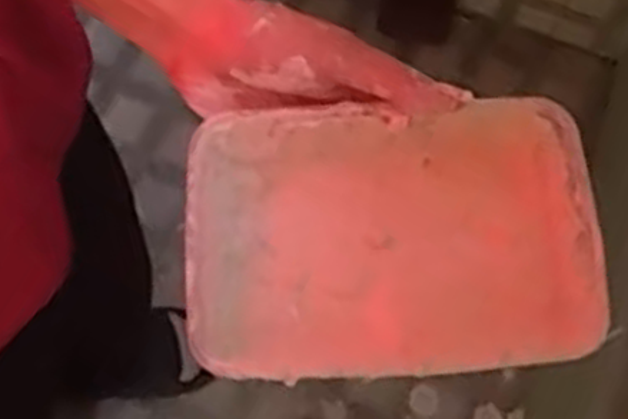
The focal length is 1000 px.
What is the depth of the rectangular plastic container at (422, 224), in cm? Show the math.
Edge pixels: (184, 253), (602, 232)
True size ~ 18.1 cm
Size in pixels = sqrt((602 - 184)**2 + (253 - 232)**2) = 419 px
Depth = focal length * true size / size in pixels = 1000 * 18.1 / 419 = 43.2 cm
